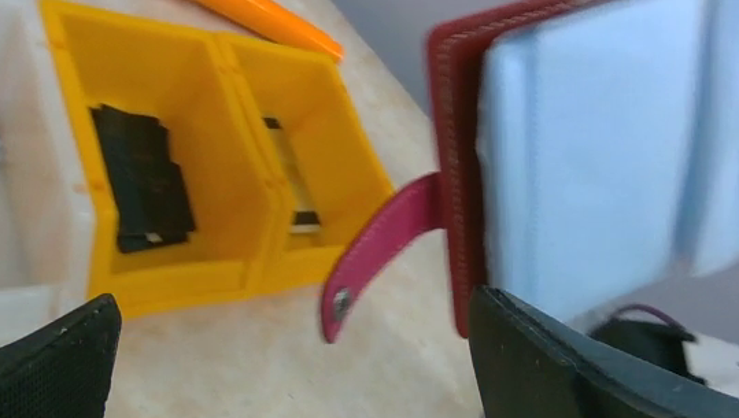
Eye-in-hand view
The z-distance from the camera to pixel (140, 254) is 369 millimeters.
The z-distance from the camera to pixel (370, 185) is 464 millimeters.
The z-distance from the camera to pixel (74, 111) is 294 millimeters.
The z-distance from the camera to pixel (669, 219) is 198 millimeters.
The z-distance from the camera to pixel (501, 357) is 129 millimeters.
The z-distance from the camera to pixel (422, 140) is 701 millimeters.
